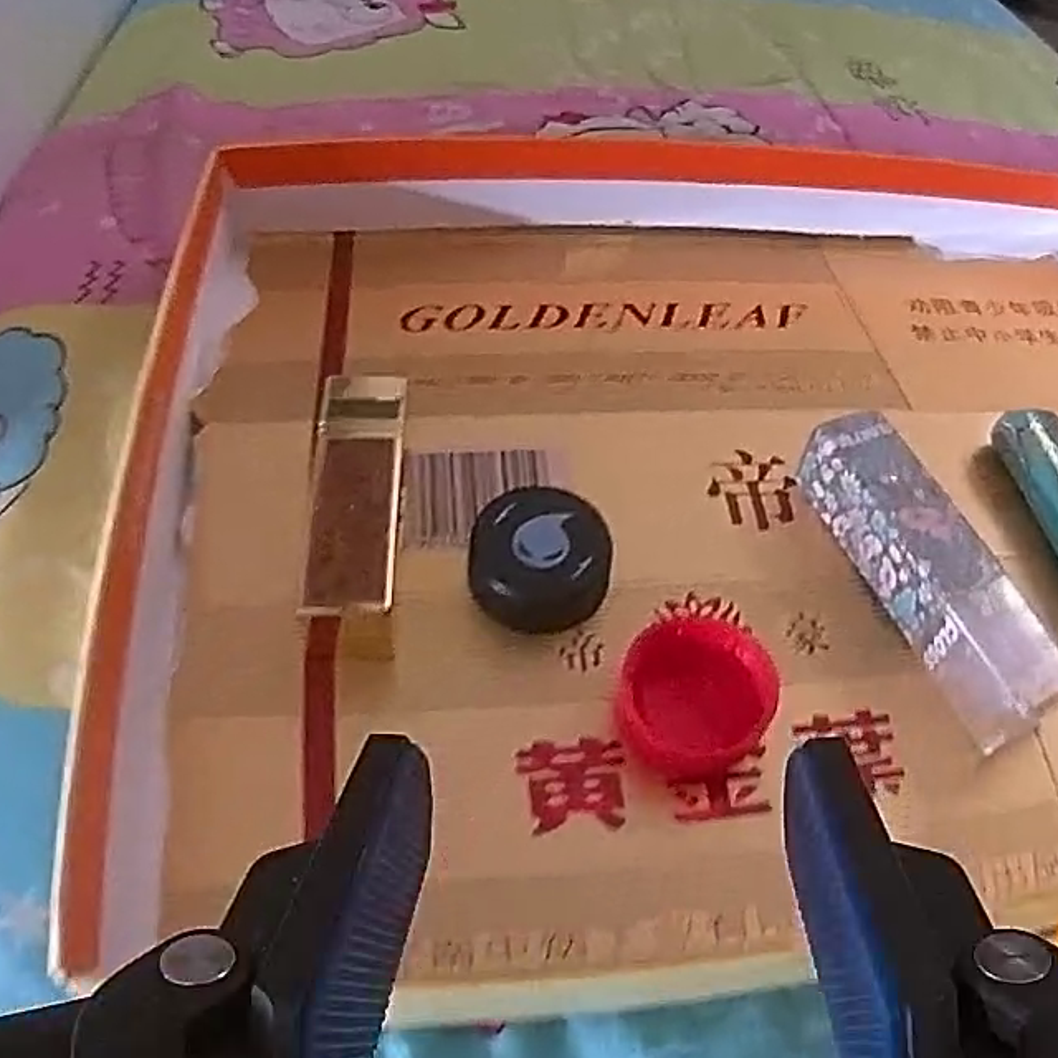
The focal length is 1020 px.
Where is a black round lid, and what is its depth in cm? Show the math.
Location: (536, 548)
Endpoints: (540, 486), (540, 632)
Apparent size = 632 - 486 = 146 px
True size ≈ 3.1 cm
Depth = focal length × true size / apparent size = 1020 × 3.1 / 146 = 21.7 cm
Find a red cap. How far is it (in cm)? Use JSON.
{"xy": [693, 681], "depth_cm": 20.0}
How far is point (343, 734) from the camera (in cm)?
18.9
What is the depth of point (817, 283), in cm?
30.3
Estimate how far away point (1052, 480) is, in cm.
23.8
